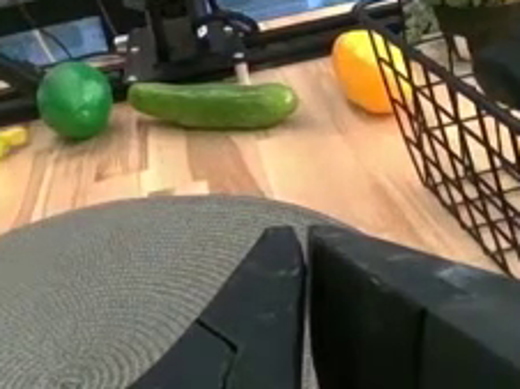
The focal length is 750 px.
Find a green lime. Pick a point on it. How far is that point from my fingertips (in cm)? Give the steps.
Where the fingertips would meet: pixel (305, 253), depth ≈ 10.9 cm
Green lime: pixel (72, 95), depth ≈ 65.4 cm
Forward = object depth − fingertip depth = 65.4 − 10.9 = 54.5 cm
Right of the fingertips ≈ -15.2 cm
Down from the fingertips ≈ -4.6 cm
Straight-line distance = √(forward² + right² + down²) = √(54.5² + (-15.2)² + (-4.6)²) = 56.8 cm
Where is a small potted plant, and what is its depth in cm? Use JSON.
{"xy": [477, 8], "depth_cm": 62.5}
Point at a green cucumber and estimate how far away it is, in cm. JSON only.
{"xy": [201, 104], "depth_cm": 63.2}
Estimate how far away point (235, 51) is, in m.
0.749
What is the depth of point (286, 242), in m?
0.097
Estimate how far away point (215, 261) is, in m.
0.439
